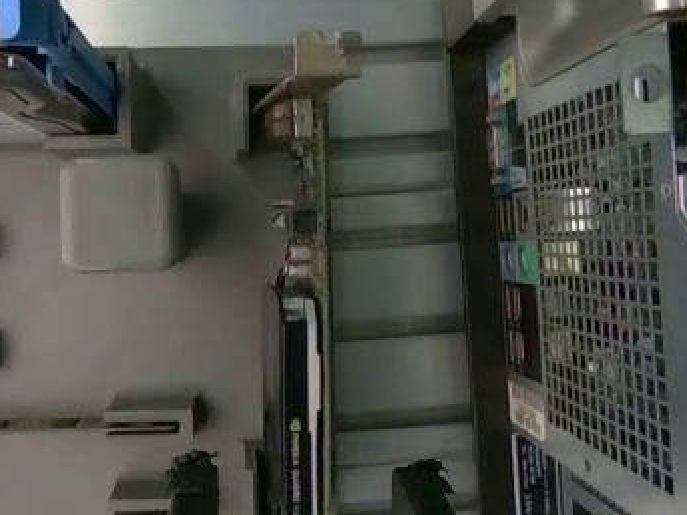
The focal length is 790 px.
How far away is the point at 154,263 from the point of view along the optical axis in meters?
0.188

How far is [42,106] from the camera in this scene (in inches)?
8.82

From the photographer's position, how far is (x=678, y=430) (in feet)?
0.668

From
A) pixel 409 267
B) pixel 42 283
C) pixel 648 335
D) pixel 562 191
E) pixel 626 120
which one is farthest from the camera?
pixel 409 267

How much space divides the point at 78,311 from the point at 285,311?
112 mm

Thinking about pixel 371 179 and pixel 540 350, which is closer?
pixel 540 350

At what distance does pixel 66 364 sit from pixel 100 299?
1.24 inches

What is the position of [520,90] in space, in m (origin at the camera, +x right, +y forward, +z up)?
(0.063, 0.291, 0.061)

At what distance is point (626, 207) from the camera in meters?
0.220

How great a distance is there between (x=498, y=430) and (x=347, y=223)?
0.350ft

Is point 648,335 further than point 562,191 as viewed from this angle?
No

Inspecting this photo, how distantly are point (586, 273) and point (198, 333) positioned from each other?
0.160 m

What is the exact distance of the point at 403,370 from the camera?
346 millimetres

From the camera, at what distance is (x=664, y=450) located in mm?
211

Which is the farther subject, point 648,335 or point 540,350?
point 540,350

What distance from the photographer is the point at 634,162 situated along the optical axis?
21.4 centimetres

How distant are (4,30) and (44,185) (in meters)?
0.161

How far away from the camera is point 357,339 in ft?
1.127

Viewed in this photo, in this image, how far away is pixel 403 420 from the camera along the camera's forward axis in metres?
0.347

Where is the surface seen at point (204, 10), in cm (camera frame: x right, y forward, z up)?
(-6.0, 33.2, 10.6)

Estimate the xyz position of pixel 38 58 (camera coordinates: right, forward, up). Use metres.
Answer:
(-0.076, 0.190, 0.050)

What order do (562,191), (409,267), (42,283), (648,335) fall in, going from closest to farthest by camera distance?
(648,335) < (562,191) < (42,283) < (409,267)

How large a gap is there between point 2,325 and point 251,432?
0.115 metres
